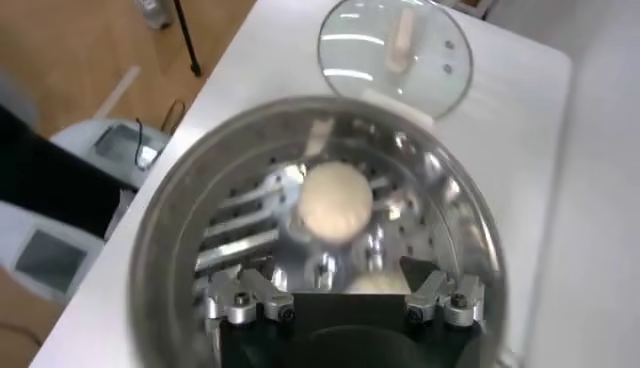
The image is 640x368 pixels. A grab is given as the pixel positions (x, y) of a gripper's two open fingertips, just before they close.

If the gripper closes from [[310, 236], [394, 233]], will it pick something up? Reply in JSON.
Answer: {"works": false, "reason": "slips"}

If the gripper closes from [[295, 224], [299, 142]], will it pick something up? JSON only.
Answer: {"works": false, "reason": "slips"}

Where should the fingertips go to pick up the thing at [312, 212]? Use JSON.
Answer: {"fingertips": [[292, 189], [377, 217]]}

